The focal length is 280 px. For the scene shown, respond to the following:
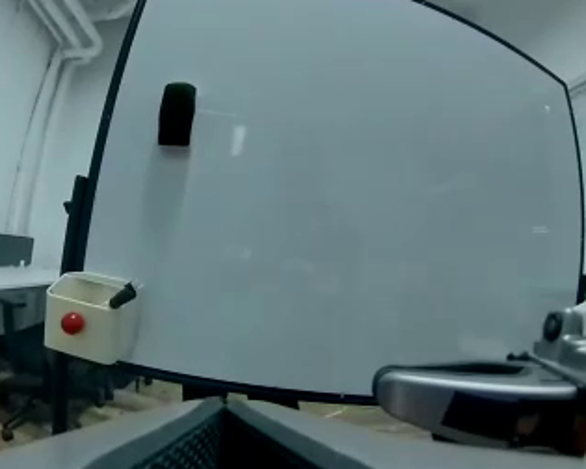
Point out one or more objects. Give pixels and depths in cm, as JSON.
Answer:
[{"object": "red round knob", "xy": [75, 324], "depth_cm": 28.0}, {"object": "dark whiteboard marker", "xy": [121, 293], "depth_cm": 31.1}]

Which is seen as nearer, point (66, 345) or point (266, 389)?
point (66, 345)

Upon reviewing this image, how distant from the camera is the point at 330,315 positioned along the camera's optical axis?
465 millimetres

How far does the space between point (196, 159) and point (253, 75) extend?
189mm

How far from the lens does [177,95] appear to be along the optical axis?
0.41m

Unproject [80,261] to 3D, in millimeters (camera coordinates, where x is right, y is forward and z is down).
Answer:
(-353, 383, 40)

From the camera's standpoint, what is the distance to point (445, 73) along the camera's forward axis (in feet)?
1.85

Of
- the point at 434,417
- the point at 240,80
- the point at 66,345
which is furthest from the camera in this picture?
the point at 240,80

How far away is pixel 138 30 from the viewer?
17.47 inches

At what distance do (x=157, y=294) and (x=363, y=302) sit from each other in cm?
34.7

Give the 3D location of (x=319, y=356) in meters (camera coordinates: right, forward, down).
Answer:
(0.050, 0.456, 0.204)

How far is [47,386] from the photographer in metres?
1.01

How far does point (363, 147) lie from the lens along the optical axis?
502mm

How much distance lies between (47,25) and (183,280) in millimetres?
2832

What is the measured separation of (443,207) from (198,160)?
1.475 ft

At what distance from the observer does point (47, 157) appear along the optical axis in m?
1.80

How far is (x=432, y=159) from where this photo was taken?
531 millimetres

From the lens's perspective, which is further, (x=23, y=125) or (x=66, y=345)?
(x=23, y=125)
